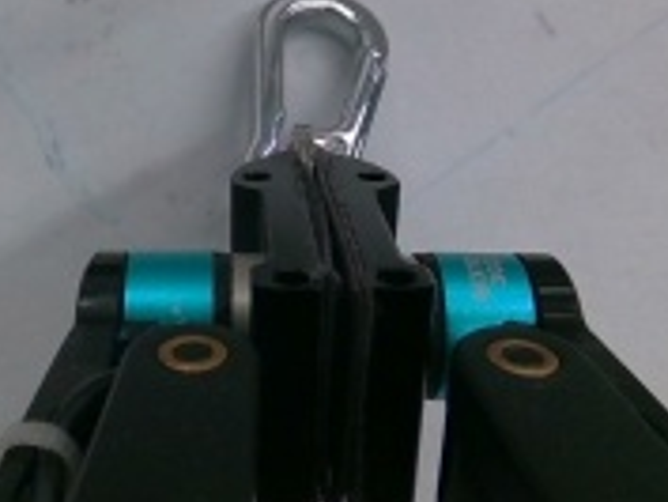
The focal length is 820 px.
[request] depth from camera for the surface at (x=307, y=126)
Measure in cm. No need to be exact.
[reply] Roughly 14 centimetres.
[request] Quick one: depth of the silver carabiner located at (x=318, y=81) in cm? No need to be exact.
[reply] Roughly 15 centimetres from the viewpoint.
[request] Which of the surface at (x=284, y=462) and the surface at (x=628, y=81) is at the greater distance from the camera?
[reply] Farther: the surface at (x=628, y=81)
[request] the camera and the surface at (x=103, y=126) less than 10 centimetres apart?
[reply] No
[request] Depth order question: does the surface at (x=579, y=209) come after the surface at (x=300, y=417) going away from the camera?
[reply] Yes
